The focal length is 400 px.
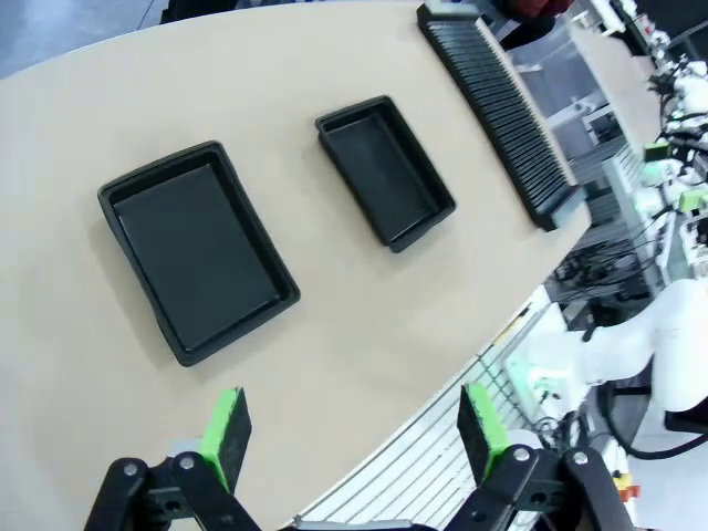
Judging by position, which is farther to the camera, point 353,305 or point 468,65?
point 468,65

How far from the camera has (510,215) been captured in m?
0.656

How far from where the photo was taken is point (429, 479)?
0.630 m

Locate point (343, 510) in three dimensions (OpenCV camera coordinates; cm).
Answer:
(-1.7, 36.9, 53.9)

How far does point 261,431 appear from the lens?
0.379 m

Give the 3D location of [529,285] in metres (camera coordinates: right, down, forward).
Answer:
(0.300, 0.026, 0.642)

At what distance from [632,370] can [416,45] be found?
0.727 m

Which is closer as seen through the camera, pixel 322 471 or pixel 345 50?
pixel 322 471

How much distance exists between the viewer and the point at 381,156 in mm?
530

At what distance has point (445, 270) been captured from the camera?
21.62 inches

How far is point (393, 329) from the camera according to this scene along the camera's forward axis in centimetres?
48.5

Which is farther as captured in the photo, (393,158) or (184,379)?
(393,158)

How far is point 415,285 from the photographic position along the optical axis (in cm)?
51.7

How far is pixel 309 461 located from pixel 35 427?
11.26 inches

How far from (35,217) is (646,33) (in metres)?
5.745

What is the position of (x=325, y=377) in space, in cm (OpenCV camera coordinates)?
(-3.2, 11.7, 42.8)

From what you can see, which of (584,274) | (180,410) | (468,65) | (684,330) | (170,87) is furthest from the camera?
(584,274)

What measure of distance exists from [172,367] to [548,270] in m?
0.638

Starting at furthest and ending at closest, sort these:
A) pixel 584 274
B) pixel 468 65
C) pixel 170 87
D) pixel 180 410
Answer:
pixel 584 274 > pixel 468 65 > pixel 170 87 > pixel 180 410

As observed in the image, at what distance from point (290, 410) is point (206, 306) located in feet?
0.455

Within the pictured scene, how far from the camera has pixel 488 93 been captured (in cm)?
67.2

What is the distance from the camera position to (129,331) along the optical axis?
33.4 centimetres

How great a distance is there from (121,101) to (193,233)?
0.181 m
